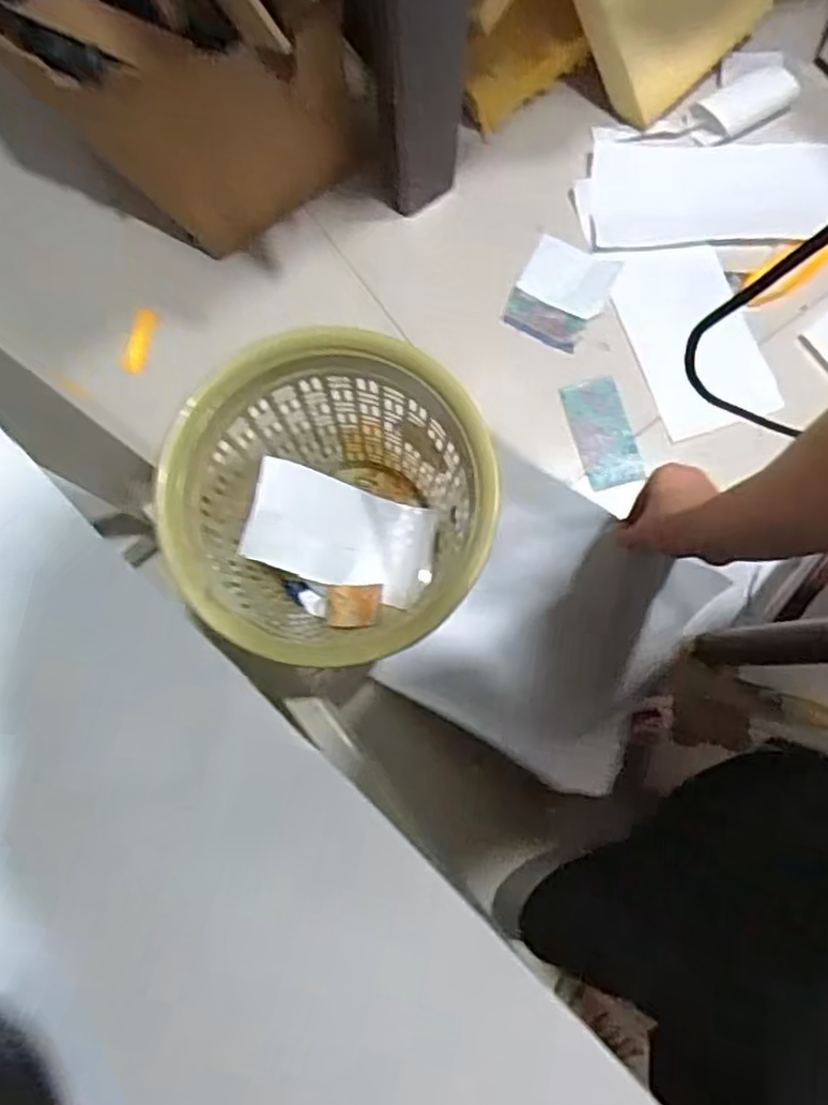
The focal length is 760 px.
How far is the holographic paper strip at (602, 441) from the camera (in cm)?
83.8
